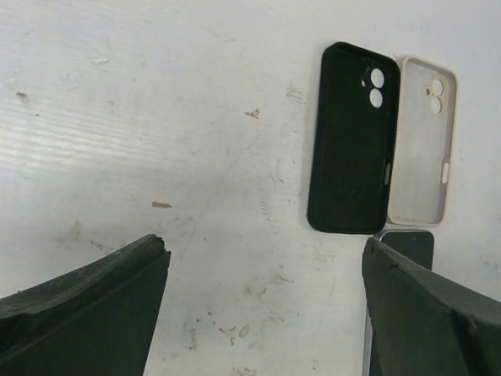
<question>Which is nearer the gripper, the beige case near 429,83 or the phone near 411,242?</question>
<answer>phone</answer>
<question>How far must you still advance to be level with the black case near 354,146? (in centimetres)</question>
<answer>14.7</answer>
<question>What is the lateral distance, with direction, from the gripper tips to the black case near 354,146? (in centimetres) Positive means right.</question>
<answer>7.0</answer>
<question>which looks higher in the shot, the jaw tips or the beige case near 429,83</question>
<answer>the beige case near 429,83</answer>
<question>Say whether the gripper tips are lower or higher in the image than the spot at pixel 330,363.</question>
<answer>higher</answer>
